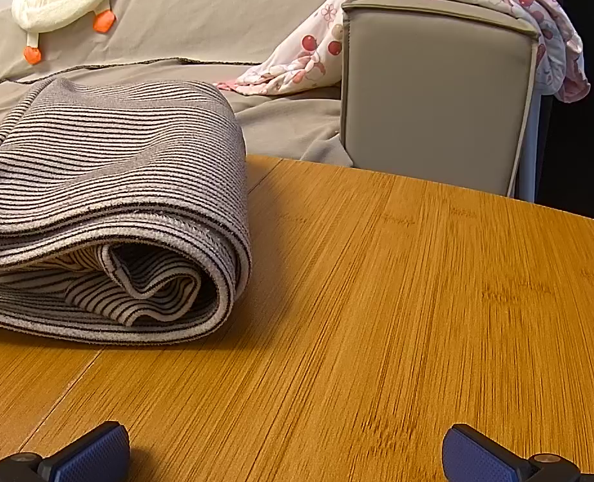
Input: Which is farther away in this picture, the surface at <420, 300> or the surface at <66, 324>?
Output: The surface at <420, 300> is further away.
Input: Let me check the distance from the surface at <44, 40> to the surface at <420, 300>. [inches] No need to be exact.
Output: It's about 60 in.
Input: In this image, is the surface at <107, 62> over 28 in away from the camera?
Output: yes
Input: What is the true 3D distance from the surface at <44, 412> to the surface at <100, 168>? [inches] No need to be exact.
Output: Close to 4 in.
Input: Between the surface at <66, 324> and the surface at <107, 62>, how far is it? [inches] No need to be exact.
Output: That's roughly 51 in.
Input: Less than 5.9 in from the camera: is that where the surface at <100, 168> is?
Output: no
Input: Of the two, the surface at <44, 40> and the surface at <44, 412>, which is closest to the camera?
Output: I'd say the surface at <44, 412>.
